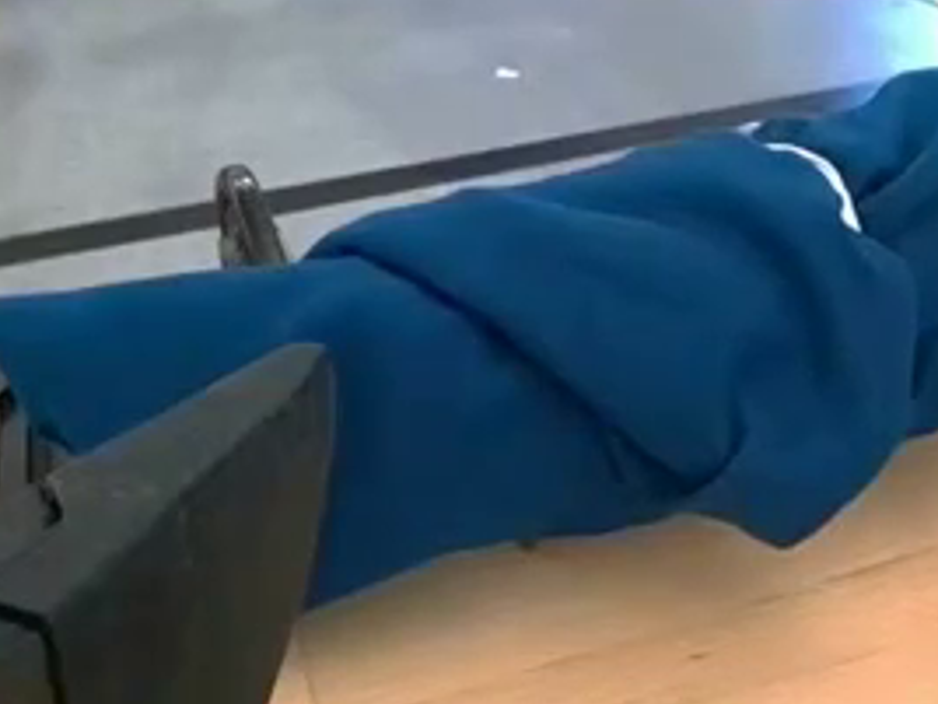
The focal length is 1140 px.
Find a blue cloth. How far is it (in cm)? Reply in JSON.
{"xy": [635, 348], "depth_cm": 23.2}
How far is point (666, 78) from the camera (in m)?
2.148
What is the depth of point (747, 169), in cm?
25.1
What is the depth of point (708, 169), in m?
0.250
